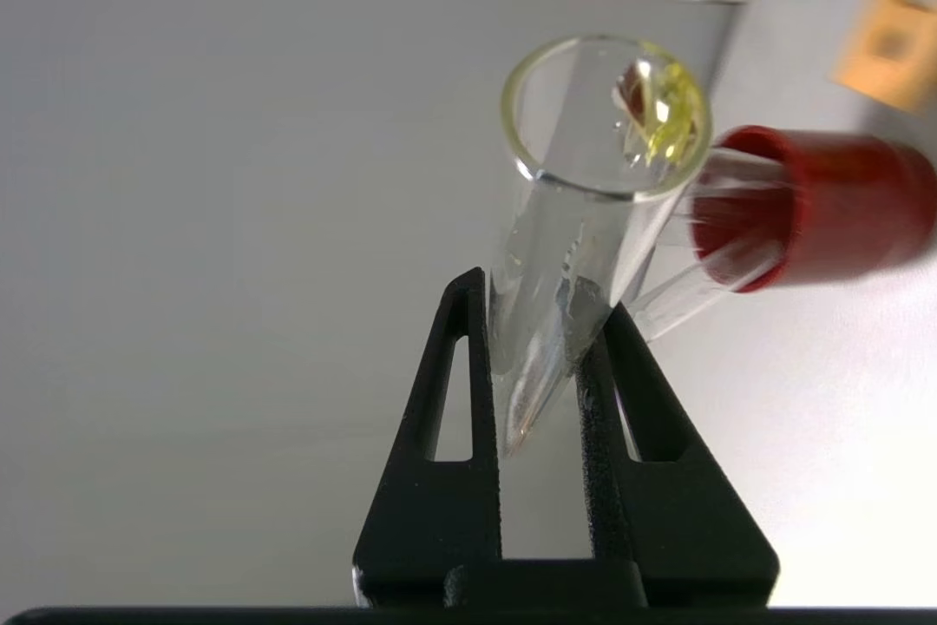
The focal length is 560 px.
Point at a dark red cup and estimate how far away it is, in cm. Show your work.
Location: (852, 213)
Edges: (809, 283), (822, 132)
Apparent span = √((822 - 809)² + (283 - 132)²) = 152 px
Real span ≈ 7.3 cm
Depth = focal length × real span / apparent span = 560 × 7.3 / 152 = 26.9 cm
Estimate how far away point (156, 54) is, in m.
0.326
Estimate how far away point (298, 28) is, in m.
0.334
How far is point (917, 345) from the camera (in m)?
0.284
